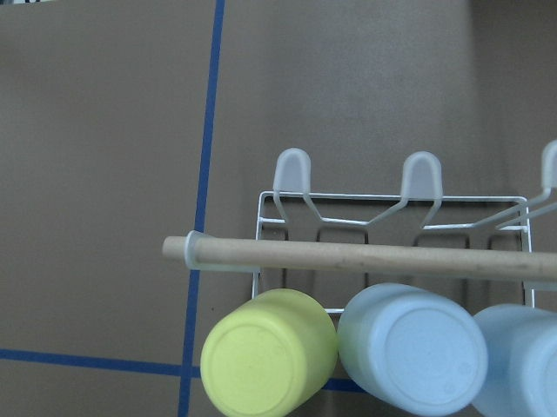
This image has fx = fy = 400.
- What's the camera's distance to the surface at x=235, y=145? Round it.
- Roughly 40 centimetres from the viewpoint.
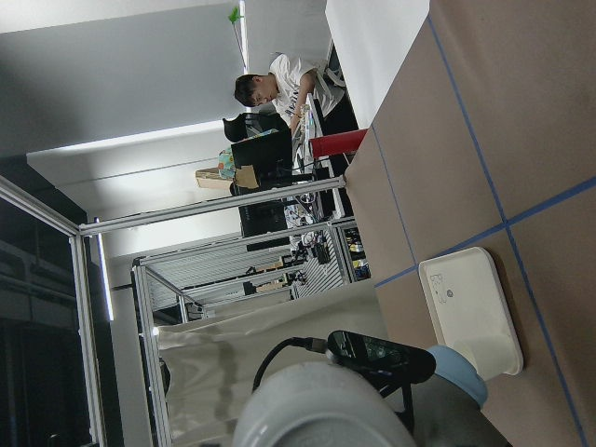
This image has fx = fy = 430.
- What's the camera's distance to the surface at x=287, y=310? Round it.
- Roughly 195 centimetres from the viewpoint.
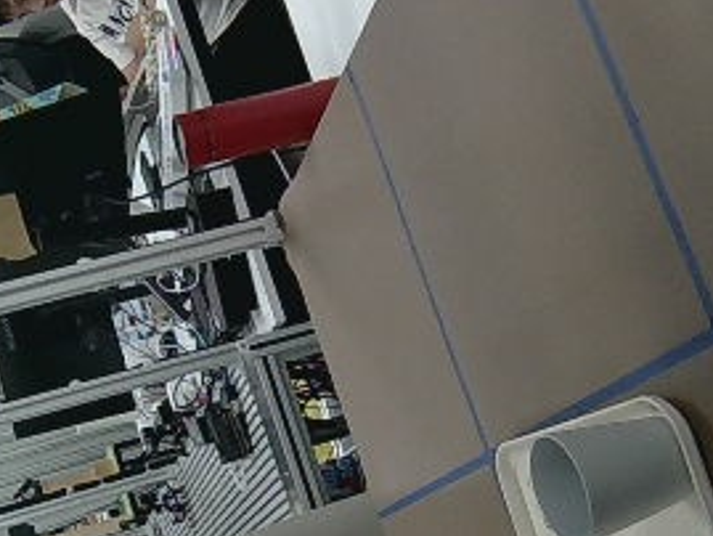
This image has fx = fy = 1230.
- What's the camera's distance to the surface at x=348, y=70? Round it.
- Roughly 122 centimetres from the viewpoint.
